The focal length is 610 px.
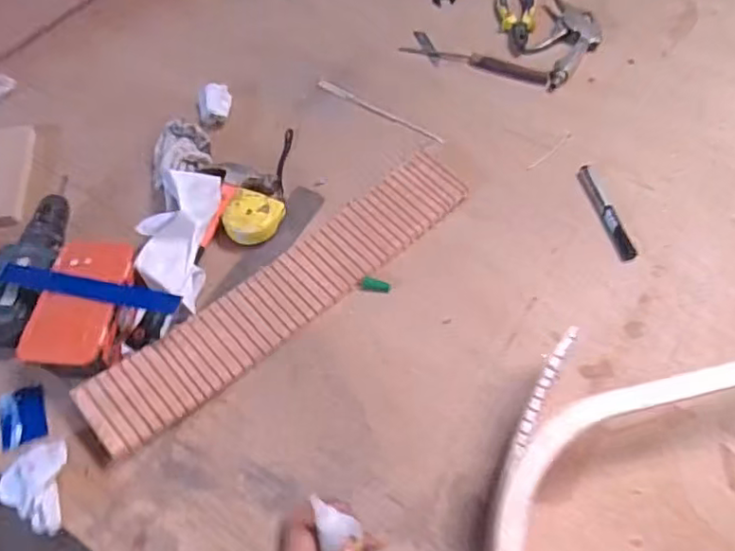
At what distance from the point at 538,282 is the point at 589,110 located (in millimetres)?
286

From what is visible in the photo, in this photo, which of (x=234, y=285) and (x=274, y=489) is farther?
(x=234, y=285)

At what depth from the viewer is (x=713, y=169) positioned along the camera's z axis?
0.743m

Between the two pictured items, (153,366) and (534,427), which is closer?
(534,427)

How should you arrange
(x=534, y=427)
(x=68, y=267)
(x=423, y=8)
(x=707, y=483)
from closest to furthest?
(x=534, y=427), (x=707, y=483), (x=68, y=267), (x=423, y=8)

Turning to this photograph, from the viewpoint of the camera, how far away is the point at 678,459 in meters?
0.610

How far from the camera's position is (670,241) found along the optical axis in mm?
715

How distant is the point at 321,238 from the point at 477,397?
27.1 centimetres

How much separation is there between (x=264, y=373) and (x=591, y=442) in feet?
1.152

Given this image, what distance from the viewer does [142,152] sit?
2.807ft

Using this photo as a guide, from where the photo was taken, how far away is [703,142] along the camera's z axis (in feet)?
2.520

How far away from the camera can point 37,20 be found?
937 millimetres

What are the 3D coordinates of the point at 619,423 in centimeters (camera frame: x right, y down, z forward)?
(26.0, 15.3, 61.2)

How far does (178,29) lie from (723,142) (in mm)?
802

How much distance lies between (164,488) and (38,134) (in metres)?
0.536

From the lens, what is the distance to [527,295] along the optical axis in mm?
711

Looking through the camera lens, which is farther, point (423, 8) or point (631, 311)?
point (423, 8)

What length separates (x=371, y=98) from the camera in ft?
2.846

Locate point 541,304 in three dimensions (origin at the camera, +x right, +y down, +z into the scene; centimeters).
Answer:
(20.5, 3.4, 70.5)

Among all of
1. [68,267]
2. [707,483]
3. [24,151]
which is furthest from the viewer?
[24,151]

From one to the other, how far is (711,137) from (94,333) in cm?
77.6

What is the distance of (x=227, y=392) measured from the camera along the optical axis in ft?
2.171

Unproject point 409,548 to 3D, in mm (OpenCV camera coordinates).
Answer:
(41, 262, 581)
